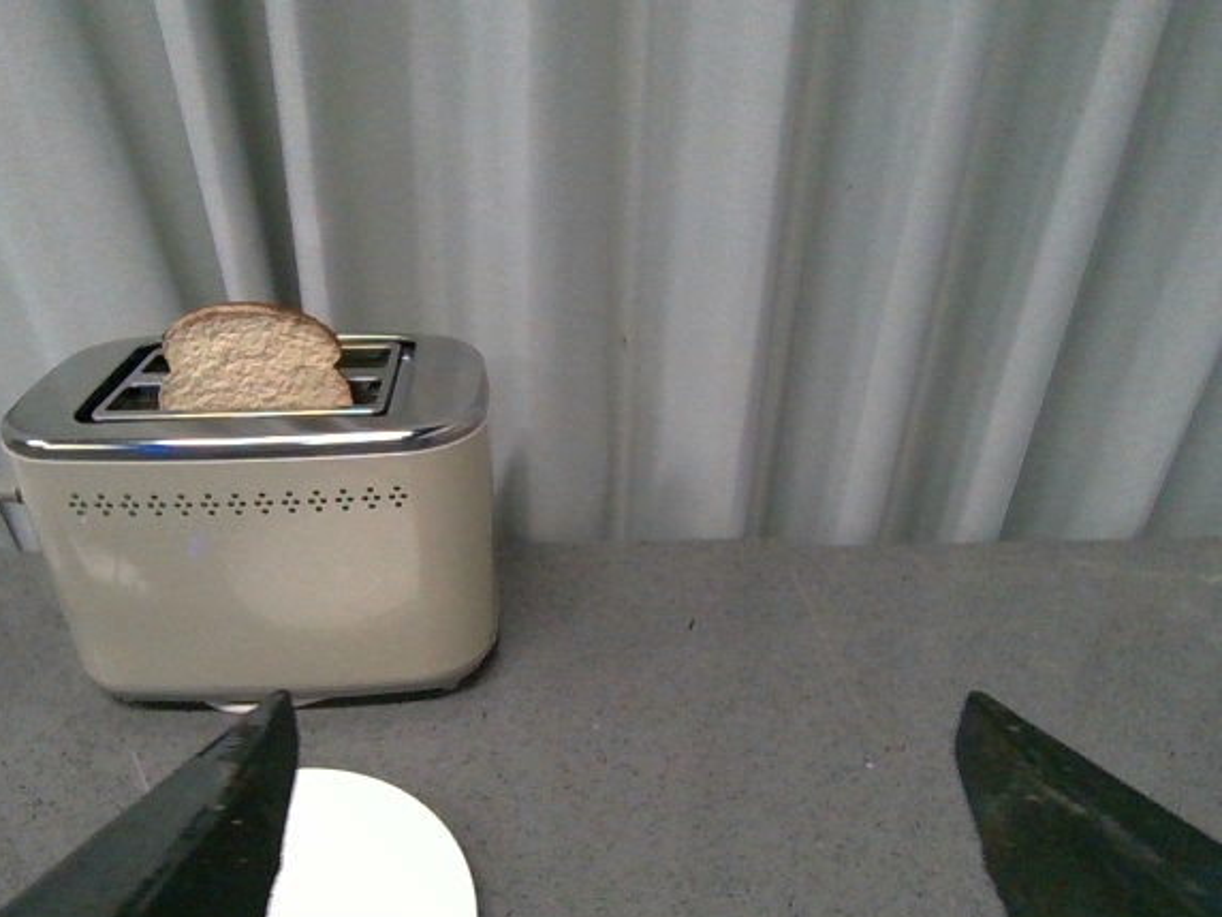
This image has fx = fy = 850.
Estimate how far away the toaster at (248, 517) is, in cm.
44.5
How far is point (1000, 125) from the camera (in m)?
0.545
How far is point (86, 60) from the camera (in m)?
0.506
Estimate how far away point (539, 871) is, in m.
0.411
